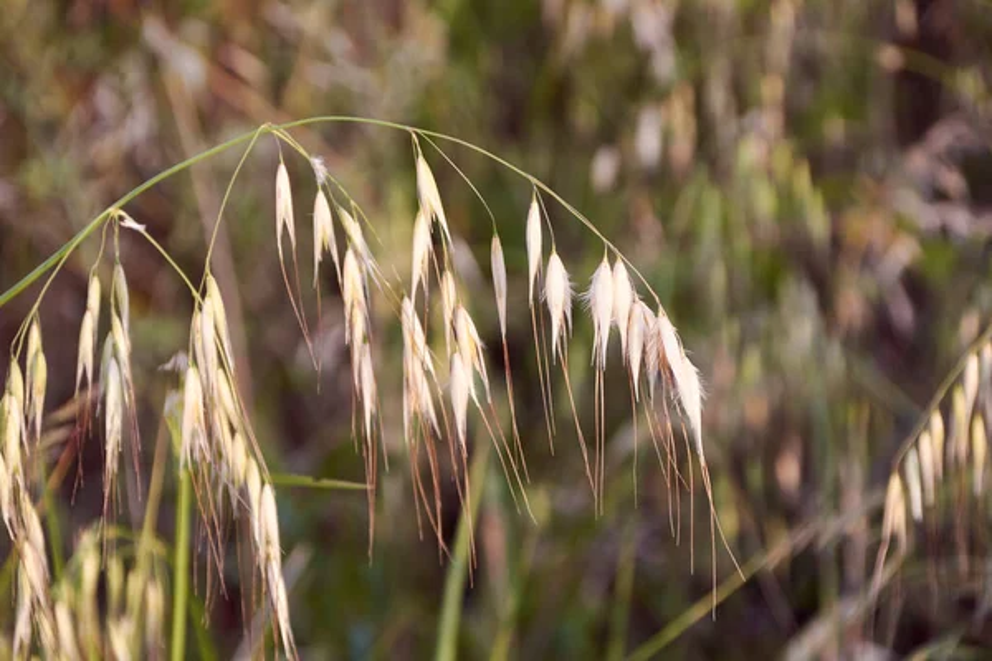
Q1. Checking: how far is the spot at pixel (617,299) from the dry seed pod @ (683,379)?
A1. 17 mm

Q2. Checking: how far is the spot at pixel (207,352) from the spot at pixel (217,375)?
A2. 4 mm

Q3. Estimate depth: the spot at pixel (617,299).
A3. 267 mm

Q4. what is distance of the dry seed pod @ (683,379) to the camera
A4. 262 mm

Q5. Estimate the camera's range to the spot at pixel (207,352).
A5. 257 mm

